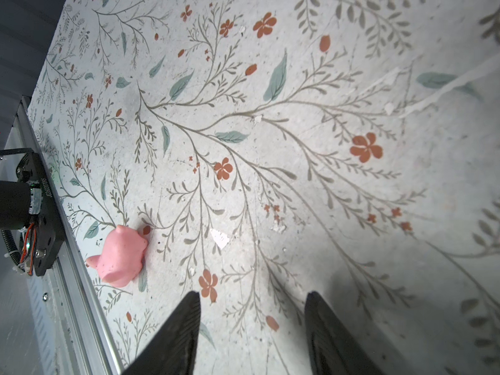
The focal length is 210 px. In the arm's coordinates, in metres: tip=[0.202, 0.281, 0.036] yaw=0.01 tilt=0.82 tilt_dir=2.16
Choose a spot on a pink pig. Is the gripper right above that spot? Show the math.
Pink pig: at (118, 264)
Where the gripper would land: (275, 287)
Offset right in the picture ≈ -0.121 m
Offset up in the picture ≈ 0.005 m
Picture right, in the arm's axes = (cos(yaw), sin(yaw)) = (cos(0.01), sin(0.01)) = (1.000, 0.010)
Picture up, in the arm's axes = (-sin(yaw), cos(yaw)) = (-0.010, 1.000)
Move = offset right * picture right + offset up * picture up = -0.121 * (1.000, 0.010) + 0.005 * (-0.010, 1.000) = (-0.121, 0.004) m
Target = tip + move = (0.202, 0.281) + (-0.121, 0.004) = (0.081, 0.285) m
Length of the move = sqrt((-0.121)^2 + 0.004^2) = 0.121 m
Lined up (within 0.02 m)? 0.121 >= 0.02, so no
